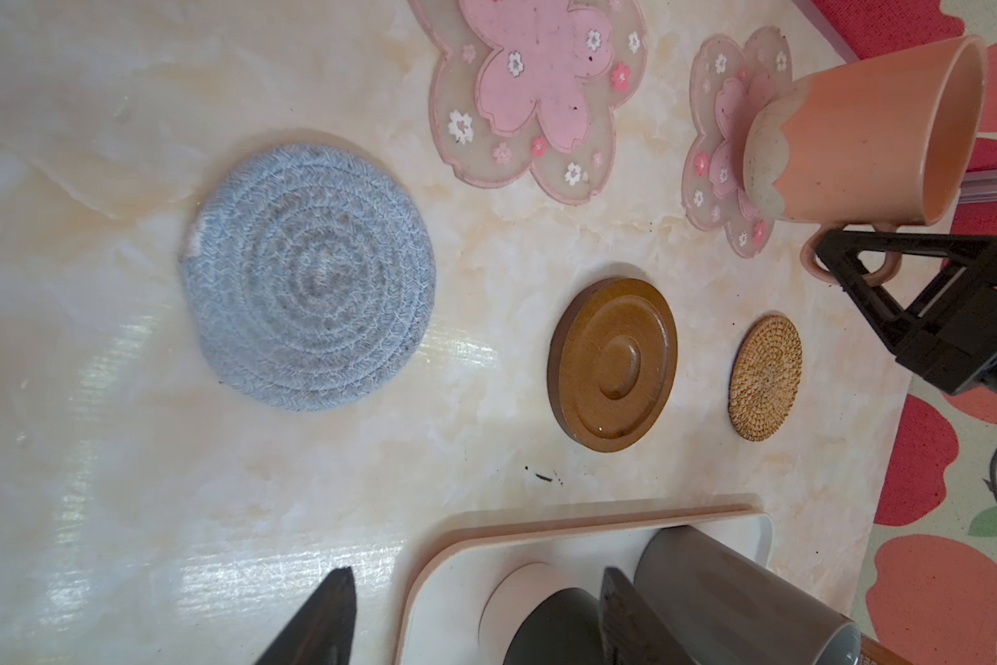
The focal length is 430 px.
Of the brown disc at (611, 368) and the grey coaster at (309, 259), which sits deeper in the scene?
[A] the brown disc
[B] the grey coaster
[A] the brown disc
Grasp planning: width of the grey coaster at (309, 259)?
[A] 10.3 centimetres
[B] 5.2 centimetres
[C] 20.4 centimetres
[A] 10.3 centimetres
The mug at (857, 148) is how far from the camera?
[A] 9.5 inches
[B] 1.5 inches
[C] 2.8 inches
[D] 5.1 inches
[A] 9.5 inches
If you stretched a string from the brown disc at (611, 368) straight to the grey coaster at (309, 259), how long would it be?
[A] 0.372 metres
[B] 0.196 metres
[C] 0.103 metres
[B] 0.196 metres
